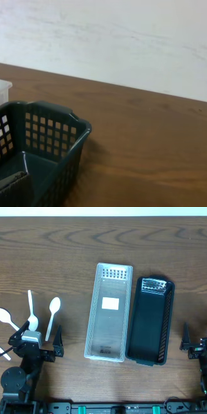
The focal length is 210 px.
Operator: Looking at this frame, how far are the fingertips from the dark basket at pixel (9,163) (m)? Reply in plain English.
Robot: 0.275 m away.
